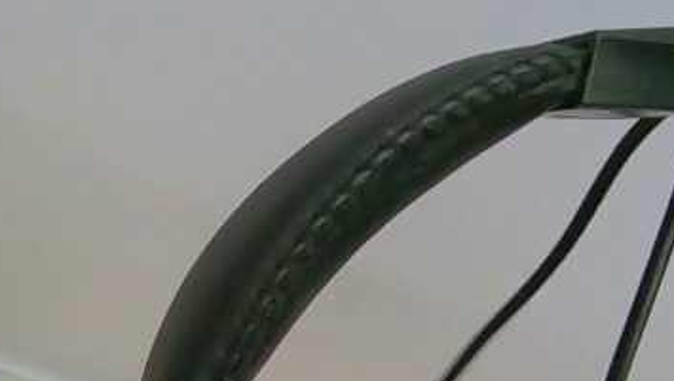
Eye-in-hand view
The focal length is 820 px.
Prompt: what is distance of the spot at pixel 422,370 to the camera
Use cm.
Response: Close to 72.2cm.

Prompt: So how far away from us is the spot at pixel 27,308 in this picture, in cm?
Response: The spot at pixel 27,308 sits about 60.8cm away.

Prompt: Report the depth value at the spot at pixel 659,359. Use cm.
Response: About 73.9cm from the camera.

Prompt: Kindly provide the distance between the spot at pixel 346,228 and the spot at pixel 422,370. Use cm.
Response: 62.7cm or so.

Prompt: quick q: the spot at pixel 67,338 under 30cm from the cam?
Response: No.

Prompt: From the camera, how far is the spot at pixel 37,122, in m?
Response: It's roughly 0.480m from the lens.

